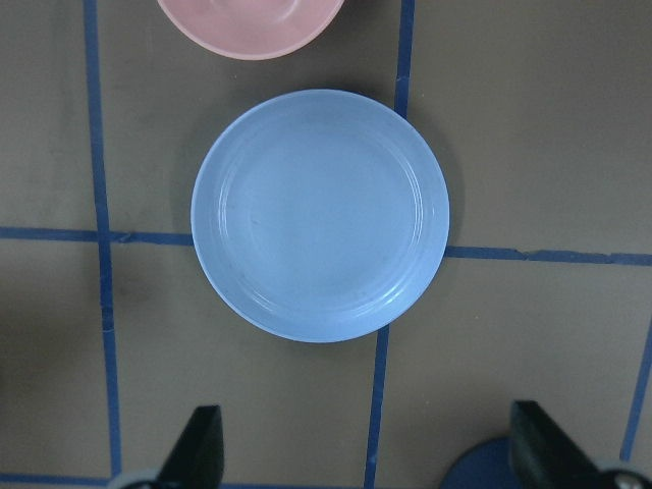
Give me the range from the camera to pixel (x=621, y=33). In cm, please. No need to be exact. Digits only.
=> 36
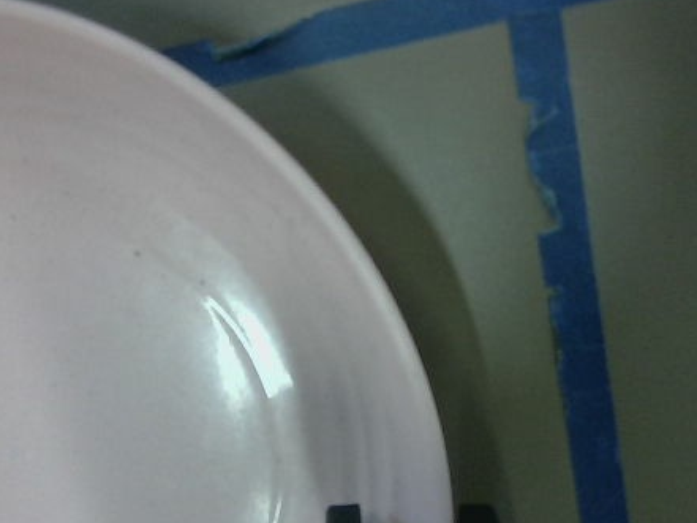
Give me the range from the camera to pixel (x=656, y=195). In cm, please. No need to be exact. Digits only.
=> 14
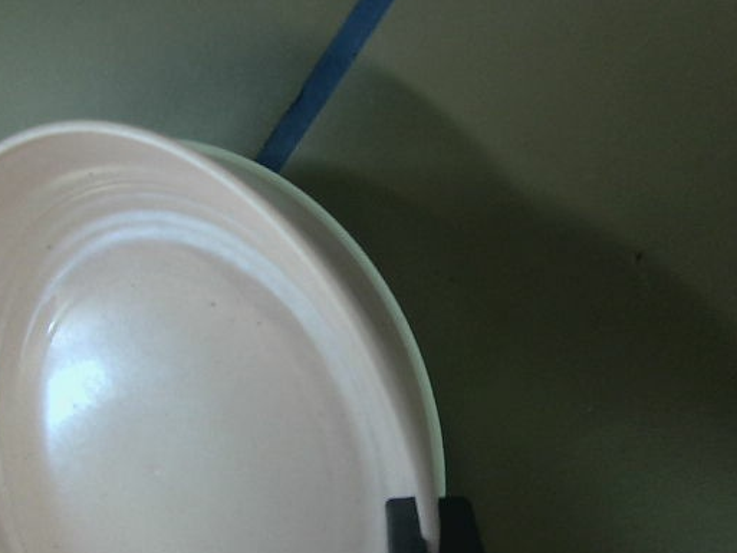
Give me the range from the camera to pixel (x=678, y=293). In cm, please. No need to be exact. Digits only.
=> 18
